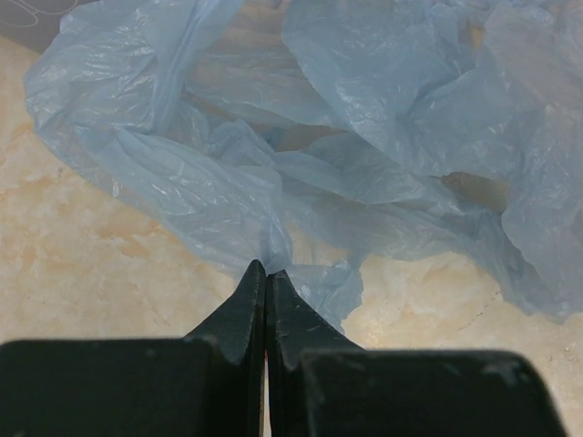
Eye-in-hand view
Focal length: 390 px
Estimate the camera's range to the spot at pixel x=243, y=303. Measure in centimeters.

10.1 cm.

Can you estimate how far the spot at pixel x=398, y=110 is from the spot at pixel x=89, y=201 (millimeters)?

255 mm.

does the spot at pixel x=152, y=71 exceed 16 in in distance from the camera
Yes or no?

No.

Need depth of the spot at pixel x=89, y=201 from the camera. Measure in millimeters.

317 mm.

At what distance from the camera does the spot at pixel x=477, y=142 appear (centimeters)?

19.0 cm.

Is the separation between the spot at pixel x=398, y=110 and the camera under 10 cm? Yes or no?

No.

